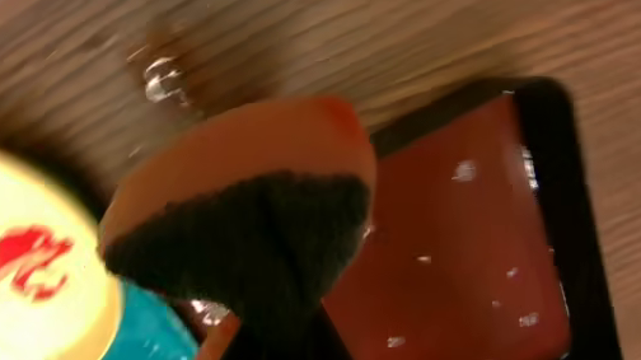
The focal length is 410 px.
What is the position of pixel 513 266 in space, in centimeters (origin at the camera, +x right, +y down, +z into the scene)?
(13.7, 6.2, 30.9)

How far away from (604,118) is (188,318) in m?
0.301

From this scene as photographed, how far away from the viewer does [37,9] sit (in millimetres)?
182

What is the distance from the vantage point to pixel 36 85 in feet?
0.637

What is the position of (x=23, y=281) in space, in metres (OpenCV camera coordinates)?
(-0.167, 0.058, 0.219)

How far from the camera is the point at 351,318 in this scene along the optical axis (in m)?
0.296

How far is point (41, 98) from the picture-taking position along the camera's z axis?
197mm

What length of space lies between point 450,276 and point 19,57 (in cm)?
29.3

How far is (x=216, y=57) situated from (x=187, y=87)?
0.022 meters

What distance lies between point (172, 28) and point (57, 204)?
0.344ft

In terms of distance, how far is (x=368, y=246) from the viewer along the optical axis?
0.275 metres

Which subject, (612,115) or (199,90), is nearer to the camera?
(199,90)

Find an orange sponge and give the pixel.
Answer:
[251,206]

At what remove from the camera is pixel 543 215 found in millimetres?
298

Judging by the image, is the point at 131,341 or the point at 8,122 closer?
the point at 8,122

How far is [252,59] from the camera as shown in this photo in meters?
0.215

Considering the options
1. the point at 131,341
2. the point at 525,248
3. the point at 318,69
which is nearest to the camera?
the point at 318,69

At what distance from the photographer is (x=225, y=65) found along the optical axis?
0.698 ft
